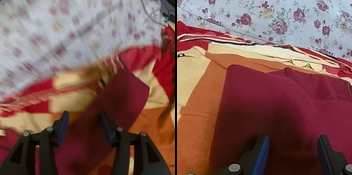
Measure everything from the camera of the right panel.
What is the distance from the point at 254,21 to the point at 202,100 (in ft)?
0.694

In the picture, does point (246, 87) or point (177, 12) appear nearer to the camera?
point (246, 87)

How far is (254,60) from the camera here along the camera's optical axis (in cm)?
26.2

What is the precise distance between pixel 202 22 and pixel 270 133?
11.83 inches

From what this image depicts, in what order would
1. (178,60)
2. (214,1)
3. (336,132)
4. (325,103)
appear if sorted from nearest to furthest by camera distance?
(336,132)
(325,103)
(178,60)
(214,1)

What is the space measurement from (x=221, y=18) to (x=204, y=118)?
24.1cm

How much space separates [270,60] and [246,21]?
0.112m

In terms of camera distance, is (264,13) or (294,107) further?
(264,13)

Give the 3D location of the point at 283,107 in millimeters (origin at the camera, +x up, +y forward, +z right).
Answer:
(-19, 143, 18)

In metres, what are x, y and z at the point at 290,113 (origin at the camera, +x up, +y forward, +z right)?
(-0.025, 0.139, 0.024)

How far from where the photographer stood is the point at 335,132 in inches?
5.55

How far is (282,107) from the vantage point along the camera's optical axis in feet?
0.468

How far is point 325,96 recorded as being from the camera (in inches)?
7.41

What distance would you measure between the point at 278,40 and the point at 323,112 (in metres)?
0.210

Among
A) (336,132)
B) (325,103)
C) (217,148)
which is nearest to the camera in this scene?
(217,148)

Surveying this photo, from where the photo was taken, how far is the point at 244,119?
132 mm

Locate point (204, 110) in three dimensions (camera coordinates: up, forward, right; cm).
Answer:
(-2.3, 15.7, -6.6)

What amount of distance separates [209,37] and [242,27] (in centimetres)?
7.4

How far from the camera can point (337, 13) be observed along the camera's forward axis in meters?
0.291

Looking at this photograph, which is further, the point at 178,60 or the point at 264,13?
the point at 264,13

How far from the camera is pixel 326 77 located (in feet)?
0.745

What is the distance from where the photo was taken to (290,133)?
12.7 centimetres

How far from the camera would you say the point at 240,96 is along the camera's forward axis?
0.146m
